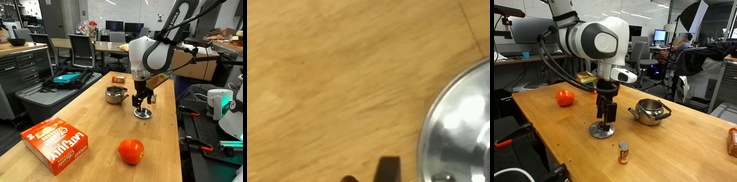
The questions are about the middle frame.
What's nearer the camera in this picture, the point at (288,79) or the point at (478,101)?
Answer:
The point at (478,101)
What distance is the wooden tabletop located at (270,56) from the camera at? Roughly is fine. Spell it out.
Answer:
Twenty centimetres
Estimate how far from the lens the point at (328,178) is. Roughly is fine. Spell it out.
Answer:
Twenty centimetres
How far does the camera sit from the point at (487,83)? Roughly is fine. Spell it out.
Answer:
Seventeen centimetres
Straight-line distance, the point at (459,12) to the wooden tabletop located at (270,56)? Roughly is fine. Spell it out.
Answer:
Eight centimetres
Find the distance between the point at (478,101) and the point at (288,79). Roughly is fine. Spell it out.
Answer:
Eight centimetres
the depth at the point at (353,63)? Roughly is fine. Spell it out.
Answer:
Nineteen centimetres
